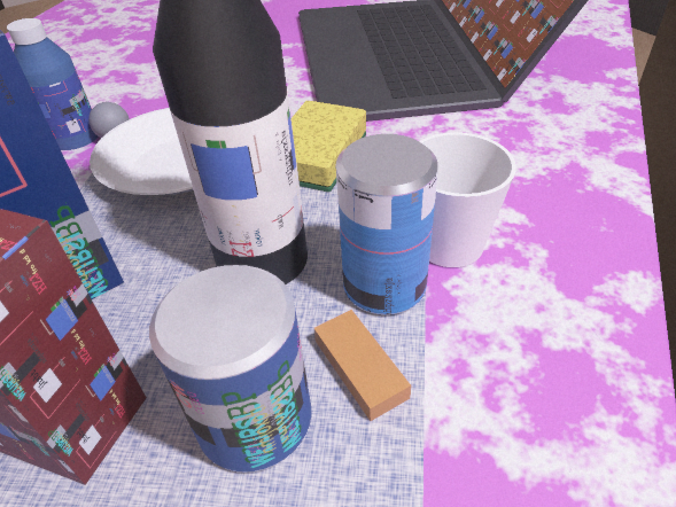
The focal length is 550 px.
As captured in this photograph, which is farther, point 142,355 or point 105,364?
point 142,355

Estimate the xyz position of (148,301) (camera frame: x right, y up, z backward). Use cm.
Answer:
(-14.8, -3.7, -43.9)

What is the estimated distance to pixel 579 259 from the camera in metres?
0.450

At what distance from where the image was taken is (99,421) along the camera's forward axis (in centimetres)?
33.5

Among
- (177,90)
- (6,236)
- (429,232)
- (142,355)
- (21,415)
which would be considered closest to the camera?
(6,236)

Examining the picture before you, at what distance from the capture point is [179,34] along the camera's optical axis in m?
0.306

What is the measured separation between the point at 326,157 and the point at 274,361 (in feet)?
0.922

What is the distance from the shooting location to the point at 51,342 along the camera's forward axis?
0.285 metres

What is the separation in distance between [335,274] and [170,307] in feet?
0.600

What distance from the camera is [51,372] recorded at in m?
0.289

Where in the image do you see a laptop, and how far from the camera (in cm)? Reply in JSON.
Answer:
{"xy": [438, 46], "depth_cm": 71.7}

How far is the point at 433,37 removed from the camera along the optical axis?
74.0 cm

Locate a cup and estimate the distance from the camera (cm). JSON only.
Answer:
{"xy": [466, 212], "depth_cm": 39.4}

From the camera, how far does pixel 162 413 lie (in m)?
0.368

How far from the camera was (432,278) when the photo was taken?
44.4cm

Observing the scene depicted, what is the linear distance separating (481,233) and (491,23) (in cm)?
38.3

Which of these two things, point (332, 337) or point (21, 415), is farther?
point (332, 337)

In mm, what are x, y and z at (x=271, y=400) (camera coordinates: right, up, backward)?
(-34, -77, -289)

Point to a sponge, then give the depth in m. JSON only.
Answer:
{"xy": [324, 140], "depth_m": 0.535}

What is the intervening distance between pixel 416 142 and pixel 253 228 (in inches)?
5.06
